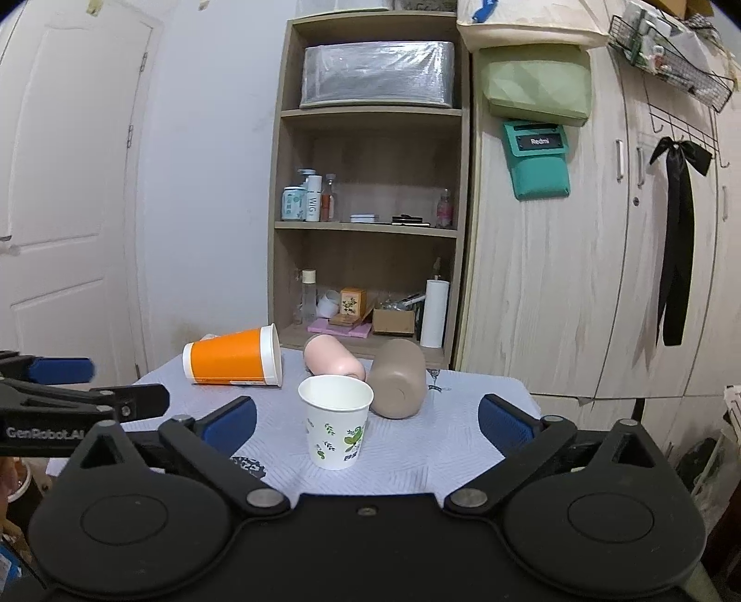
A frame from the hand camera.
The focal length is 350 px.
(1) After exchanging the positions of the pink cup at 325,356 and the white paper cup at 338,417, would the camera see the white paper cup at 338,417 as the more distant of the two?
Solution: Yes
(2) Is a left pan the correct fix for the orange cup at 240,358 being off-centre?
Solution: Yes
